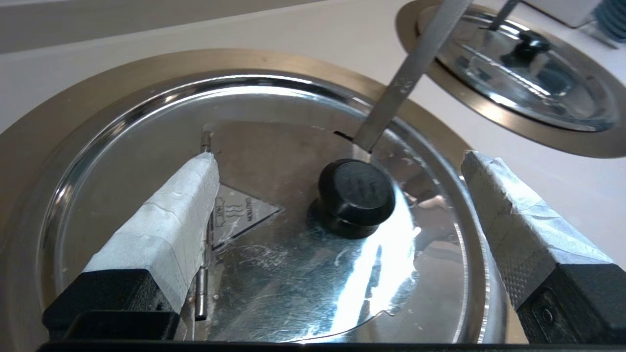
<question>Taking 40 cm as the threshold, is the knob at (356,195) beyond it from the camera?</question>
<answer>no</answer>
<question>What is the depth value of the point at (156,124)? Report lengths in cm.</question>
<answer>around 20.5 cm</answer>
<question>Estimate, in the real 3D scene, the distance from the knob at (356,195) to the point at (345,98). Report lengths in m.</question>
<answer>around 0.119 m</answer>
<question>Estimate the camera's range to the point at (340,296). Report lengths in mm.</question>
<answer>around 163 mm</answer>
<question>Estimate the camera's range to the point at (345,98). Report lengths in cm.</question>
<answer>around 26.5 cm</answer>
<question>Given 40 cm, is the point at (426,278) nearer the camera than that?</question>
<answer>yes</answer>
